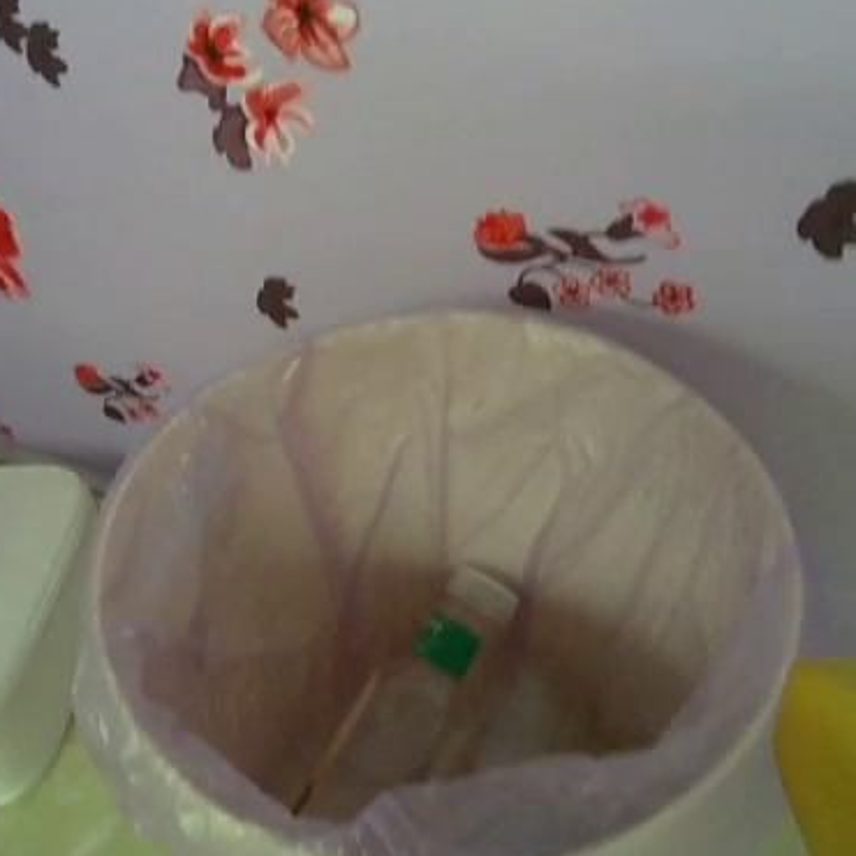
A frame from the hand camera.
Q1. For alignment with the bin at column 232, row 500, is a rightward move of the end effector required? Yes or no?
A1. no

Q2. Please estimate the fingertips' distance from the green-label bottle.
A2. approximately 43.3 cm

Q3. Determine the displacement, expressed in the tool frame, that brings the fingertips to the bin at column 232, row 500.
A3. 3.8 cm left, 17.1 cm down, 29.9 cm forward

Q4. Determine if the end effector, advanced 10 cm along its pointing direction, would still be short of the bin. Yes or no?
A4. yes

